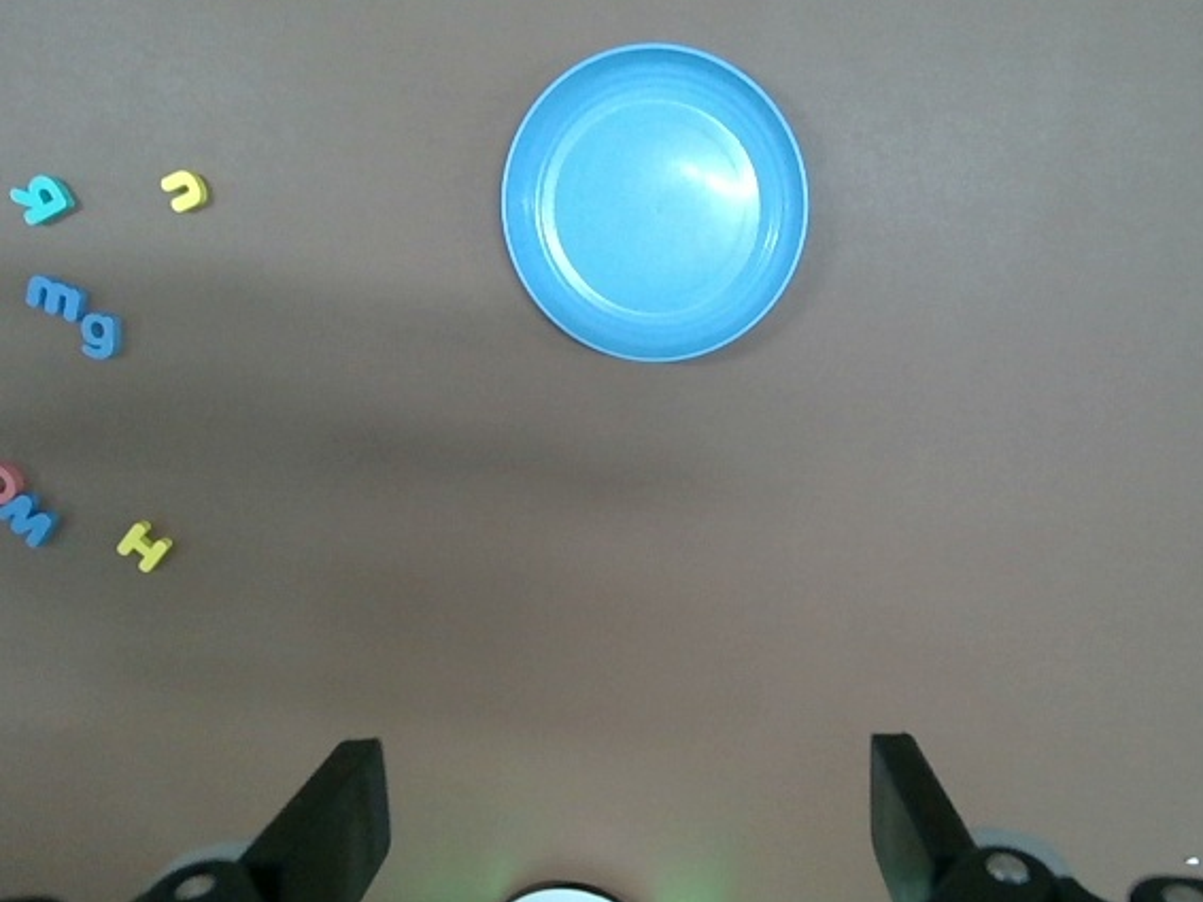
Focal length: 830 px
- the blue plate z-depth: 541 millimetres
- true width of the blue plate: 196 millimetres
